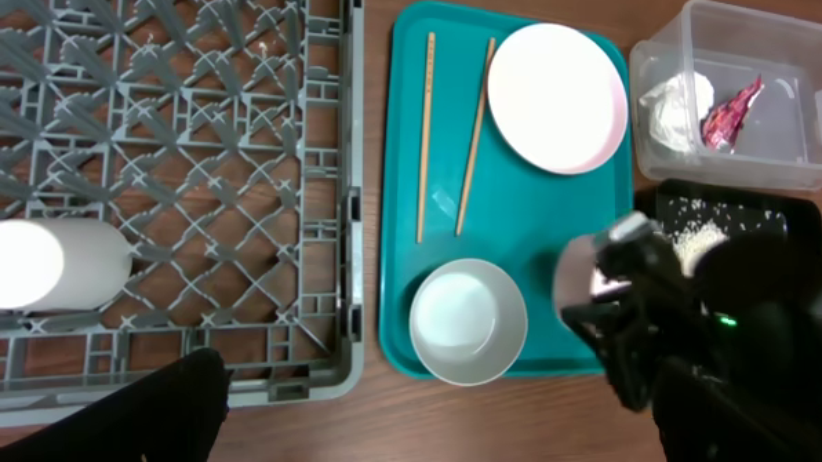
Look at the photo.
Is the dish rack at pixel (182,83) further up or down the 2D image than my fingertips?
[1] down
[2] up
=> 2
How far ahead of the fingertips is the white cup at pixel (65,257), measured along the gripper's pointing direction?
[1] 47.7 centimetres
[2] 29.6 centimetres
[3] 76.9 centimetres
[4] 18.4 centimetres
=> 4
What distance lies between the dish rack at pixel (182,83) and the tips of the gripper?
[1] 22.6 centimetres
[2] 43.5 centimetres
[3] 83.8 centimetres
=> 2
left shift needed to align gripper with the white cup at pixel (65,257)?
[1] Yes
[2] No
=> 1
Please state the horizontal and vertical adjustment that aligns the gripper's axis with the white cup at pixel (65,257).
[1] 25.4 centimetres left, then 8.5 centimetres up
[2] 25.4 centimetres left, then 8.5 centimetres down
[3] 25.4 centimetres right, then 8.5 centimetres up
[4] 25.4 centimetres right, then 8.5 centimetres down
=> 2
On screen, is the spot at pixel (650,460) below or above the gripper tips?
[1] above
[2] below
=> 2
